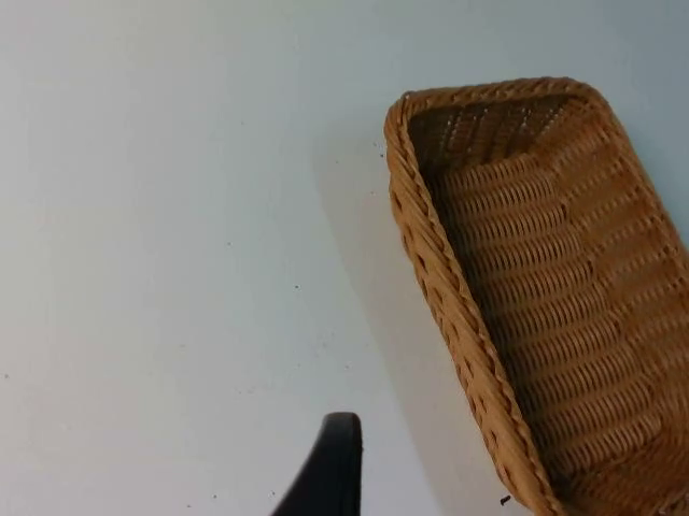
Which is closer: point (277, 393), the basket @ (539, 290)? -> point (277, 393)
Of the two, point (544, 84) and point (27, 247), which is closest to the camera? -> point (27, 247)
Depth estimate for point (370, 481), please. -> 15.3 inches
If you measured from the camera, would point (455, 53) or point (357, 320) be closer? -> point (357, 320)
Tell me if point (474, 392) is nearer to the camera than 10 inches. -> no
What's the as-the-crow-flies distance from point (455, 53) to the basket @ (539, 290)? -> 8.7 inches
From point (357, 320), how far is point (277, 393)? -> 2.9 inches
